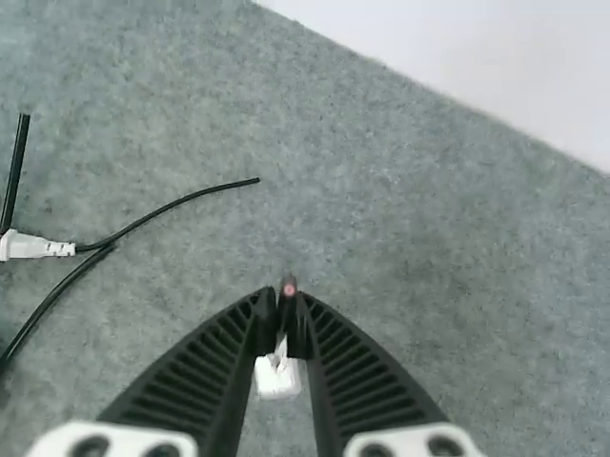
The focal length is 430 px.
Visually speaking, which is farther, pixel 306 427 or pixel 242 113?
pixel 242 113

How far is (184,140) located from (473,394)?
0.902 ft

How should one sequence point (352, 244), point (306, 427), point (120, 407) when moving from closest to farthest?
point (120, 407), point (306, 427), point (352, 244)

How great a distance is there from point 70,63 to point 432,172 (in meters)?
0.28

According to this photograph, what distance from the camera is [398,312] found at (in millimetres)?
310

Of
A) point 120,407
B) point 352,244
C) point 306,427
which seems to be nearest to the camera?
point 120,407

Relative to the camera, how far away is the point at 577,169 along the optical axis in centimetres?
36.7

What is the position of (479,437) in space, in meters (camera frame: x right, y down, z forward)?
(0.116, 0.146, 0.301)

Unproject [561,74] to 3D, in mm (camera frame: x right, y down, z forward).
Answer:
(173, -108, 301)

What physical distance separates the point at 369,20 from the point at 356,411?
0.31 meters

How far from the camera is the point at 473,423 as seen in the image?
0.30 metres

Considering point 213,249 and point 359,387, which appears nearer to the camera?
point 359,387

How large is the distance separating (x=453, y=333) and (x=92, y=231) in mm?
260

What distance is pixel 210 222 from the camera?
0.30 m

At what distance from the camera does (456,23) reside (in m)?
0.30

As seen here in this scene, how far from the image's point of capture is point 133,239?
286mm

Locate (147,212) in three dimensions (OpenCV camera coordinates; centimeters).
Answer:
(-11.3, -1.1, 29.2)

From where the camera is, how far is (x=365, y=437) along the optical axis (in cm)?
7.7

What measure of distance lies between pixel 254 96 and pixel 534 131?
0.23m

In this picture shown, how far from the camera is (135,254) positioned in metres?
0.28

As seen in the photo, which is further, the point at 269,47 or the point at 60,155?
the point at 269,47

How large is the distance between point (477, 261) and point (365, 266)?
90mm

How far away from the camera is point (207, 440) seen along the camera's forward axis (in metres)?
0.08
